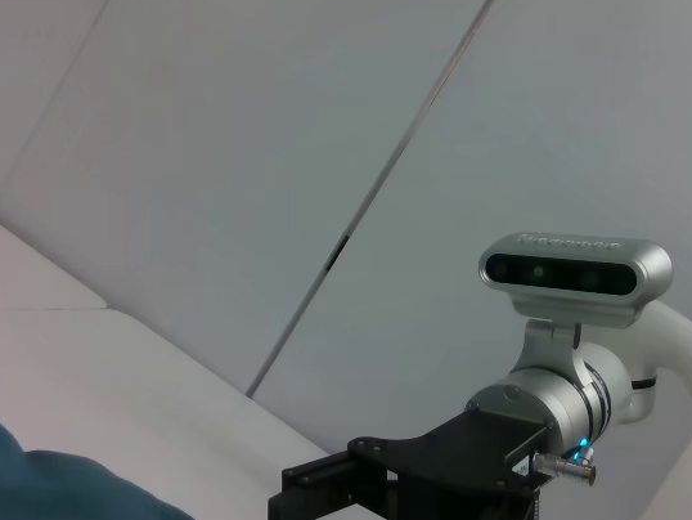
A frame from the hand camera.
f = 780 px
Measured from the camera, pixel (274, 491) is 0.664 m away.
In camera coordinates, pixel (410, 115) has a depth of 0.838 m.
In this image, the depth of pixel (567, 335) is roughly 0.430 m.
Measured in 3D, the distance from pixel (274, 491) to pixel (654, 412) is 0.384 m.
